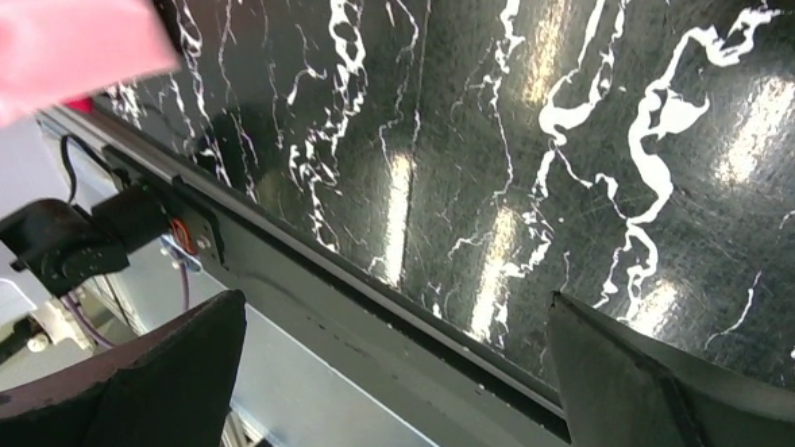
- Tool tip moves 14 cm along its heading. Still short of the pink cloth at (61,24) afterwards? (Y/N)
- Y
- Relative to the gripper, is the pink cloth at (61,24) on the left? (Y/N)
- Y
